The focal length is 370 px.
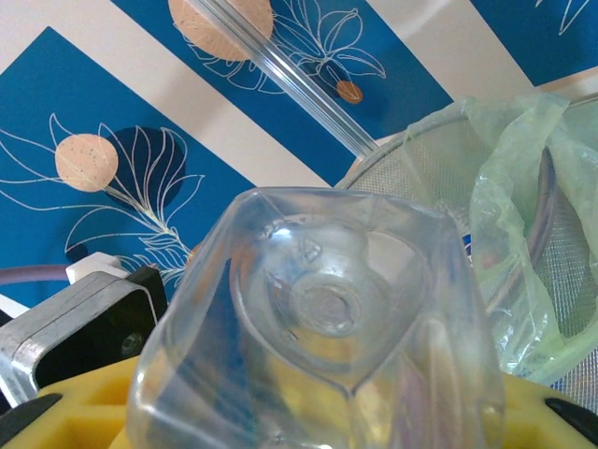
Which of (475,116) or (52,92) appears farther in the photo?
(52,92)

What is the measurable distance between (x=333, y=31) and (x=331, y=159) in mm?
282

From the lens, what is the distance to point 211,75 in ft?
2.395

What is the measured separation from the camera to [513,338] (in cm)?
18.4

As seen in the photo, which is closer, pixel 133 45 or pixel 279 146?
pixel 133 45

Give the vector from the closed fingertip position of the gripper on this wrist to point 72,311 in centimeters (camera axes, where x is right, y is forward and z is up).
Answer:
(-7.5, 2.6, 0.5)

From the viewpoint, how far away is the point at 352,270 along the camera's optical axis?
87 millimetres

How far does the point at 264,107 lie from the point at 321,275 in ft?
2.427

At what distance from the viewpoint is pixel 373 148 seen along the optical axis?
852 mm

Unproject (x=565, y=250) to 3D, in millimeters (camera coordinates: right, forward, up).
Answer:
(151, 204, -14)

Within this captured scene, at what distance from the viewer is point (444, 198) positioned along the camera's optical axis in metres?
0.363

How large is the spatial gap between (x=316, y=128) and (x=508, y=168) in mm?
657

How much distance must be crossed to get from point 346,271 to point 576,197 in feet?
0.657

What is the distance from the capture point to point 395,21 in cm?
54.1

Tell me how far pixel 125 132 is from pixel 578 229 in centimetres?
68.3

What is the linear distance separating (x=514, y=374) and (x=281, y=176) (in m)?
0.645

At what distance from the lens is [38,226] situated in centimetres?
61.5

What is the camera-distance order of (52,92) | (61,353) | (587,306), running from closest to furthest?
(61,353), (587,306), (52,92)

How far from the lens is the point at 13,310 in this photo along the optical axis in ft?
1.646

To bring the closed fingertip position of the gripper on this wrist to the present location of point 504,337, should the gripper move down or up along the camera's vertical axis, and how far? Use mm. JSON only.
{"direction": "down", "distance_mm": 23}

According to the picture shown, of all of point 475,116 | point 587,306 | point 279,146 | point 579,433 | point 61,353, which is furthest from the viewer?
point 279,146

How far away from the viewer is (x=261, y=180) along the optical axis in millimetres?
775

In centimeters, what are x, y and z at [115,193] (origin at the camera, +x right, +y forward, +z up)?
(-33.0, 66.3, 5.7)

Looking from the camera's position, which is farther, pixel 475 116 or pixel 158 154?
pixel 158 154

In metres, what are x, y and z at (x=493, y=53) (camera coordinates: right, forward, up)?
(0.270, 0.500, 0.234)

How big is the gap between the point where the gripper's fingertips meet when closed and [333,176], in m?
0.768

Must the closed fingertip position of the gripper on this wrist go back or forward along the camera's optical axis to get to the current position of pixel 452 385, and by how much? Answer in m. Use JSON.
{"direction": "back", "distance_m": 0.023}
